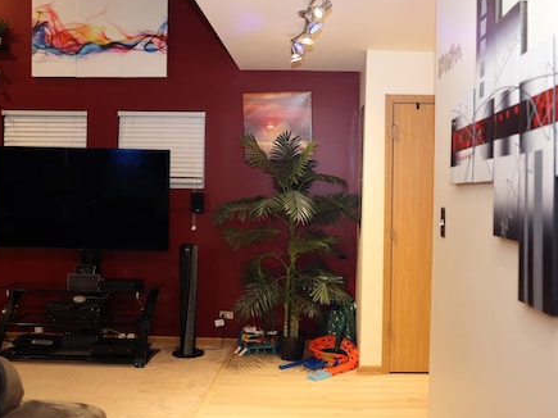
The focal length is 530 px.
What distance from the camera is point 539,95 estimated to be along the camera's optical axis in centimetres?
126

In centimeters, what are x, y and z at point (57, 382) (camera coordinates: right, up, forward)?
(-161, -126, 398)

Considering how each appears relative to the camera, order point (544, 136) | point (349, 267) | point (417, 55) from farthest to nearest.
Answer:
point (349, 267), point (417, 55), point (544, 136)

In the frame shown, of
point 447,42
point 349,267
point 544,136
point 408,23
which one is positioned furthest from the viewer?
point 349,267

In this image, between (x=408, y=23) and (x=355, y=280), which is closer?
(x=408, y=23)

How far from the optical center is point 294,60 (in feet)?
12.0

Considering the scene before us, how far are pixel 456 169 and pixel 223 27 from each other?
2.23 m

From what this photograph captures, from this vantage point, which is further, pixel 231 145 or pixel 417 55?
pixel 231 145

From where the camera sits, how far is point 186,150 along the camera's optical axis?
4.94m

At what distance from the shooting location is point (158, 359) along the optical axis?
4.51m

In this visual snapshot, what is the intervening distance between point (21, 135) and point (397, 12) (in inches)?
142

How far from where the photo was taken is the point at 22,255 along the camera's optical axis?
5.04 m

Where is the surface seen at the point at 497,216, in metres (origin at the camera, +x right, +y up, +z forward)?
(0.65, -0.02, 1.56)

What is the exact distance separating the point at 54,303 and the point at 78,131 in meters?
1.56

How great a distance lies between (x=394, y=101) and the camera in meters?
4.11

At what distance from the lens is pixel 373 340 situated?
4.17 meters

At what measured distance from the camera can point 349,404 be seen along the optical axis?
11.6 feet

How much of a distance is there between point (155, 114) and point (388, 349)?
2.90 meters

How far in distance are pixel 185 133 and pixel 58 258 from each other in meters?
1.62

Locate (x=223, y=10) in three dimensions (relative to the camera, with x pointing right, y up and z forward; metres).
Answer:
(-0.34, 1.23, 3.36)

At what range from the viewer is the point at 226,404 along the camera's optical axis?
3567 mm

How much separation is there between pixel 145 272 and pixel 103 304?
0.49m
